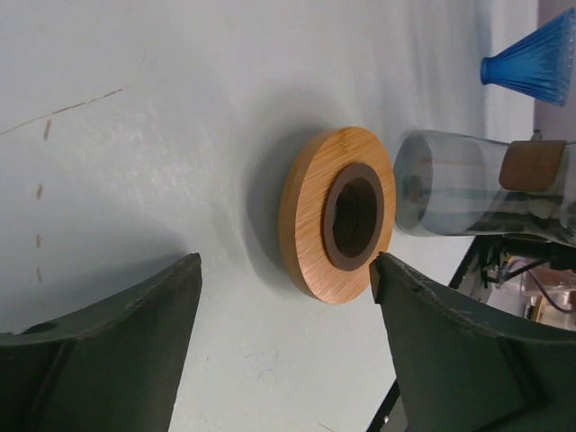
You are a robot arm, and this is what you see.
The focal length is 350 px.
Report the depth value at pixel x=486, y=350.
2.6 inches
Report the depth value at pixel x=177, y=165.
5.6 inches
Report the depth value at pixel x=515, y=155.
9.1 inches
